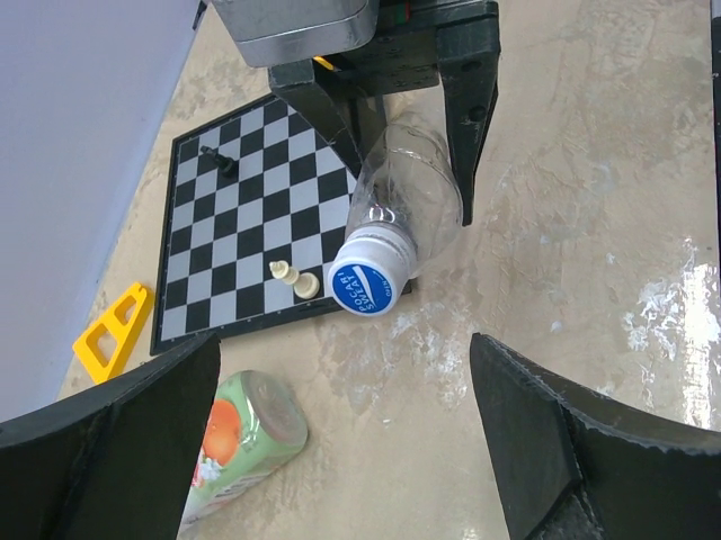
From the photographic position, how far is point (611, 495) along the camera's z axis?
65mm

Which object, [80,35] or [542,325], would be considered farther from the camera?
[80,35]

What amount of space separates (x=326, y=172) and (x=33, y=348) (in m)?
0.458

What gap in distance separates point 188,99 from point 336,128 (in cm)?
58.2

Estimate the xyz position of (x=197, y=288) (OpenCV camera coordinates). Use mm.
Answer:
(-195, 17, 501)

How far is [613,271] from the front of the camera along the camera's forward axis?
1.139 feet

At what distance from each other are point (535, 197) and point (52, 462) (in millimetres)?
396

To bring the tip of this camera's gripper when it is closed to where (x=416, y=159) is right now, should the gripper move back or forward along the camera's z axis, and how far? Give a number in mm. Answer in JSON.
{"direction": "forward", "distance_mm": 57}

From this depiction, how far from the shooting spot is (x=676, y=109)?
1.214ft

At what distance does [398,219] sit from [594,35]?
382 mm

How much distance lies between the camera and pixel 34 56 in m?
0.563

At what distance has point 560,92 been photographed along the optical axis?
42.1cm

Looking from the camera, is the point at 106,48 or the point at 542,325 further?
the point at 106,48

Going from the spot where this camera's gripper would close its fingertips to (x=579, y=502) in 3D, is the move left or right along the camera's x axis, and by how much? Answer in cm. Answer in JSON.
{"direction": "right", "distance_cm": 4.5}

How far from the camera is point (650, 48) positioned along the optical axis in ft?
1.307

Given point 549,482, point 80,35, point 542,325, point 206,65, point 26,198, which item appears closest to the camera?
point 549,482

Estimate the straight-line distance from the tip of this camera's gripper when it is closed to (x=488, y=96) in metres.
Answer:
0.120

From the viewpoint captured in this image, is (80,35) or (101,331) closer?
(101,331)

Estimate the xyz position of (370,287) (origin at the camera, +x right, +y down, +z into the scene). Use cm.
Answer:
(0.1, 0.5, 17.1)

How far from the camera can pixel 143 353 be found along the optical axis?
0.533 m

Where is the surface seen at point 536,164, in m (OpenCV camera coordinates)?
(0.157, -0.101, 0.405)

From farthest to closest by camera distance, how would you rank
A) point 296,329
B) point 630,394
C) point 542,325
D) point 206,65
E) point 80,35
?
point 206,65, point 80,35, point 296,329, point 542,325, point 630,394

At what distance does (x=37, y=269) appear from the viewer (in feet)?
1.884

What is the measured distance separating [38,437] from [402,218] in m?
0.146

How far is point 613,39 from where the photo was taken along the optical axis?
41.7 cm

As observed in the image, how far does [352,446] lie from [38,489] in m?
0.343

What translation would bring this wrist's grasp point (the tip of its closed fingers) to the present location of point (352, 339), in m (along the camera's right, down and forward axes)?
(-0.007, 0.039, 0.273)
